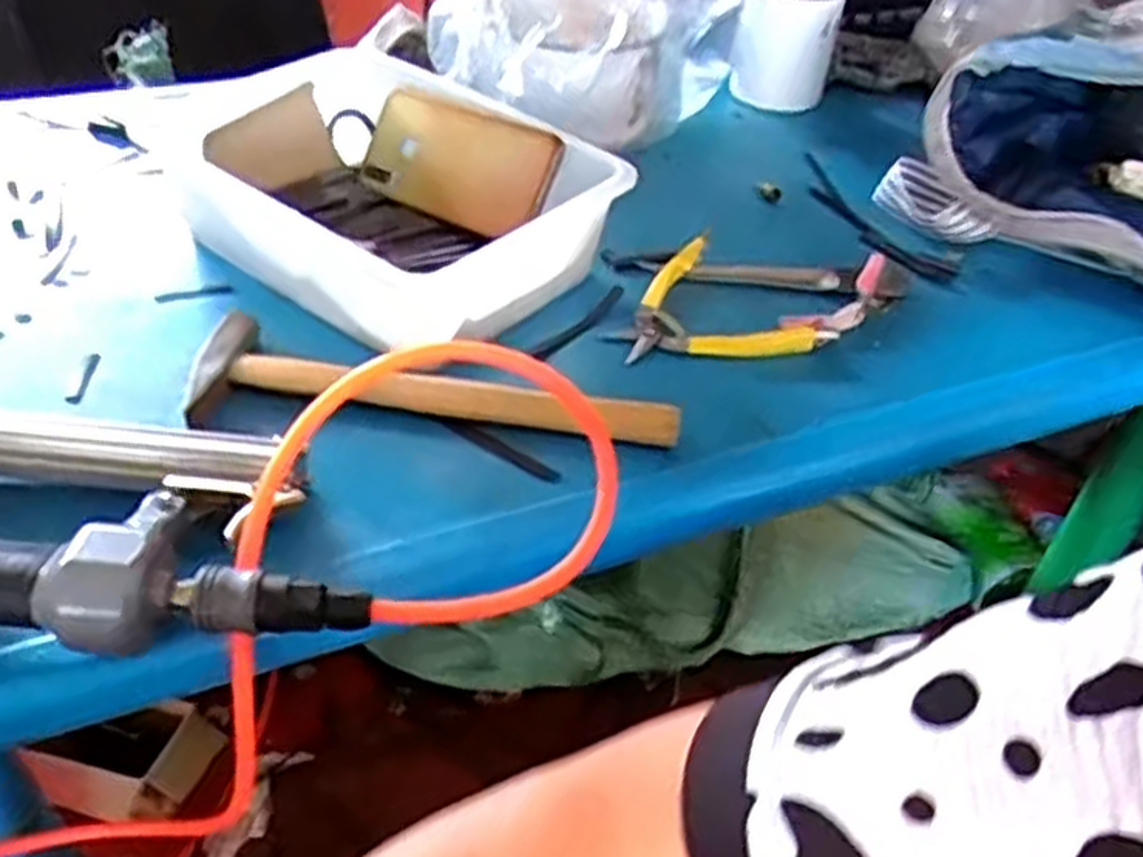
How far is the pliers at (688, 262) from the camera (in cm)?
67.0
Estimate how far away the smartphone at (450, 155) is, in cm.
70.9
